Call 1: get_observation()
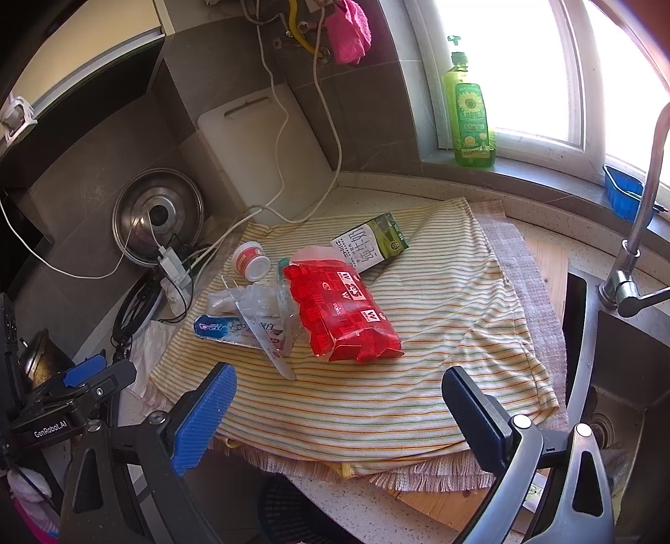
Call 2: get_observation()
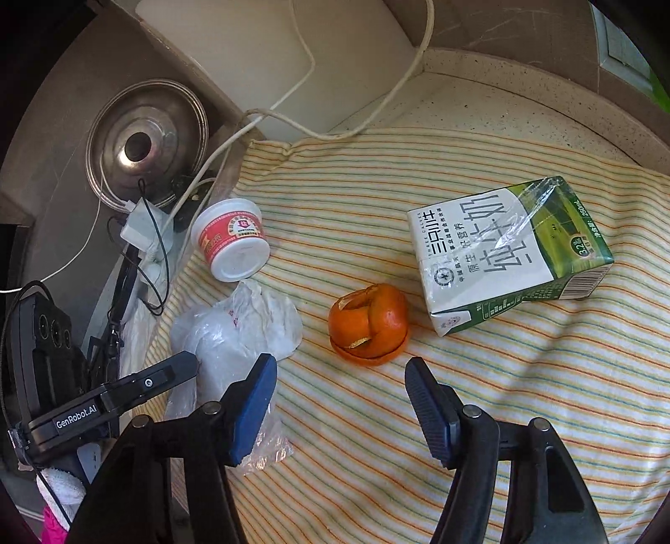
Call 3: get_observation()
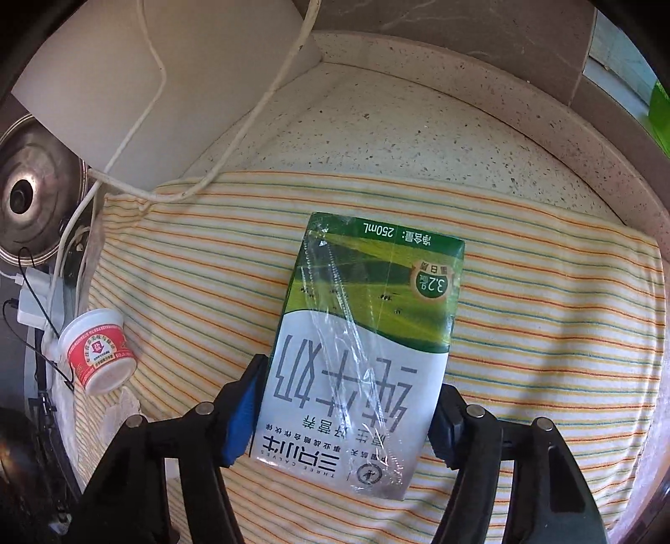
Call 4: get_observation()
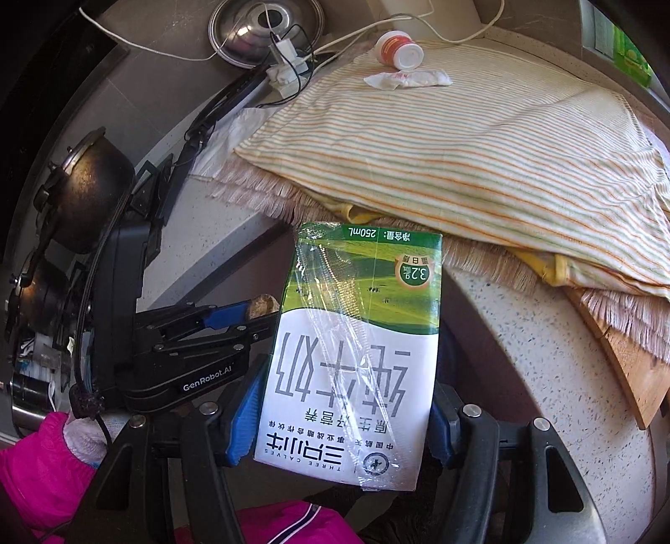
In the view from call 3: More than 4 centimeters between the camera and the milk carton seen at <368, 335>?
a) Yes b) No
a)
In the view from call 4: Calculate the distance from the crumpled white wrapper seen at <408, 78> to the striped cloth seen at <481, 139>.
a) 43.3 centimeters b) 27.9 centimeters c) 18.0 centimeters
c)
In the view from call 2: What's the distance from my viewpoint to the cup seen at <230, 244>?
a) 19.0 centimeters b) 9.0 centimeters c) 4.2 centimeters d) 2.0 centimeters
a)
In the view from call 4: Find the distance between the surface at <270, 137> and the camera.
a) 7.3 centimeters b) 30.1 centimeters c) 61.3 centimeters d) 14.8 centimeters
b)
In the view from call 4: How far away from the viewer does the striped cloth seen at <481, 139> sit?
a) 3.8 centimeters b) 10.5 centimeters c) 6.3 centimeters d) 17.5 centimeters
d)
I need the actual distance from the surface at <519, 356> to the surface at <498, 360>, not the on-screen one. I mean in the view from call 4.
1.7 centimeters
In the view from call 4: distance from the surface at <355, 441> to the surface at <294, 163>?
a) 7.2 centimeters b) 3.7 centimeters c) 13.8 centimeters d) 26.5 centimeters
d)
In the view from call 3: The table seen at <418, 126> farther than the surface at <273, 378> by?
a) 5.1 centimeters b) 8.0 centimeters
b)
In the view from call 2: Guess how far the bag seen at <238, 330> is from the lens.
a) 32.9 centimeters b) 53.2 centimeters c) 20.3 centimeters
c)
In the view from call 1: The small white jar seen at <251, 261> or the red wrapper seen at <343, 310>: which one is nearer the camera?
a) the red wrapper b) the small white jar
a)
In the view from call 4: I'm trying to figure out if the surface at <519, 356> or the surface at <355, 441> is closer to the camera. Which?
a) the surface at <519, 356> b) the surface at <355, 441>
b)
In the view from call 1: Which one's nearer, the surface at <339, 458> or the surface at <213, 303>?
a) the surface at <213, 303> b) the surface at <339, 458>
b)
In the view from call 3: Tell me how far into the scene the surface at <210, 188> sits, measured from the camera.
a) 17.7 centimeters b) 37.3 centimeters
a)
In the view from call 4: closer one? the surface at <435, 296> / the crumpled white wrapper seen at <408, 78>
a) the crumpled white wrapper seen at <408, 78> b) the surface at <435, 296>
b)
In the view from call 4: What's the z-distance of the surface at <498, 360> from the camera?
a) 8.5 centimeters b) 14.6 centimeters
b)
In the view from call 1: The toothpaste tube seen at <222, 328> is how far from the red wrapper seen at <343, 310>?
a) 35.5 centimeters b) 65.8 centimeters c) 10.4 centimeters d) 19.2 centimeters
d)
